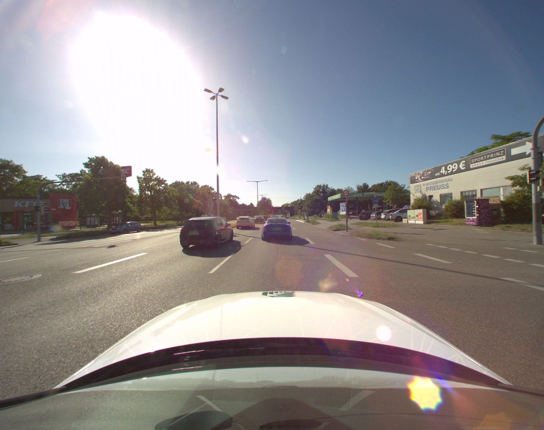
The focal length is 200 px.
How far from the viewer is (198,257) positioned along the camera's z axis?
7668 millimetres

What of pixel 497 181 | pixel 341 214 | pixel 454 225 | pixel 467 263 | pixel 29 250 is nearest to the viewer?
pixel 467 263

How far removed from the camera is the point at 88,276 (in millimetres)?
5372

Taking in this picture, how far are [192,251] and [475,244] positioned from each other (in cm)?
1306

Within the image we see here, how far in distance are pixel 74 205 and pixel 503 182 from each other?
194 ft

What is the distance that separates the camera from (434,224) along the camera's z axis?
18112mm

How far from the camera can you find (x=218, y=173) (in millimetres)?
21235

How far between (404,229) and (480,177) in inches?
415

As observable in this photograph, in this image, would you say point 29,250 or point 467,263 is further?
point 29,250

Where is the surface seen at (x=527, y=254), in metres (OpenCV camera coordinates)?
(8.61, 1.39, 6.97)

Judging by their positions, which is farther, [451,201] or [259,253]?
[451,201]

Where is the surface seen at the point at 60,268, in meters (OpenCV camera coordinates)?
(-6.73, 1.67, 6.38)

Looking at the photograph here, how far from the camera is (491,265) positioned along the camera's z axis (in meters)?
5.81

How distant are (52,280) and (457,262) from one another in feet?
36.8

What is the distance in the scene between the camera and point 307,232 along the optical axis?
58.5ft

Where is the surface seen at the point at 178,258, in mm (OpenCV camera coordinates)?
(-3592, 1639, 7475)

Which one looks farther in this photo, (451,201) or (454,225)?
(451,201)

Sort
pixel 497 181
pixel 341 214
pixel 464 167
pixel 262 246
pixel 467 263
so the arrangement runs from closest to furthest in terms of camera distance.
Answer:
pixel 467 263, pixel 262 246, pixel 497 181, pixel 464 167, pixel 341 214

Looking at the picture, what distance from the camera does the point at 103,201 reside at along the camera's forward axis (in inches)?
1167

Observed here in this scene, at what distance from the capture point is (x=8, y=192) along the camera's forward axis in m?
46.4

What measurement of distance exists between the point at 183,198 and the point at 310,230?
4236 cm

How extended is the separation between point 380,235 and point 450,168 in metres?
17.3

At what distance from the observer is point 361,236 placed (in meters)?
13.6
